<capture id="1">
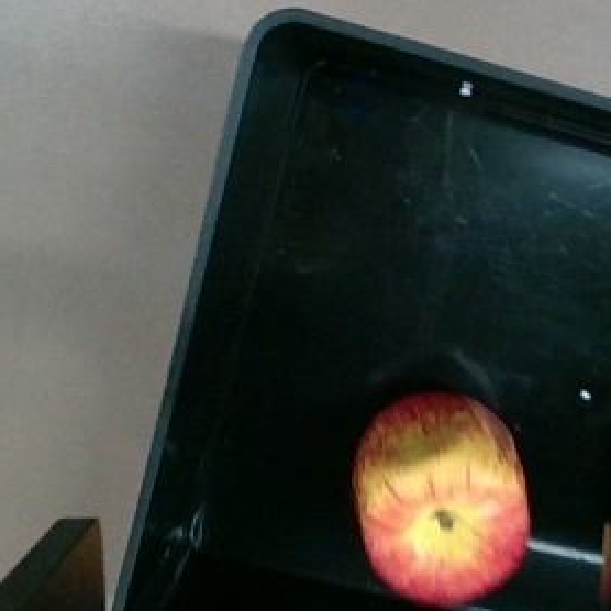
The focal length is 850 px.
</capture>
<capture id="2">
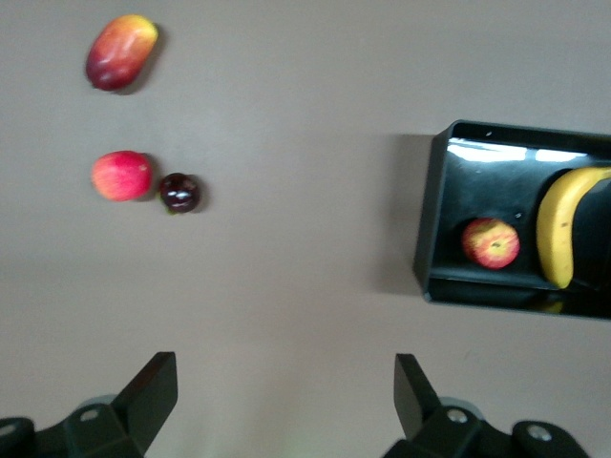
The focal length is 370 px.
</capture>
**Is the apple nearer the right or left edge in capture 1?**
Right

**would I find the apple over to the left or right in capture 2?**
Right

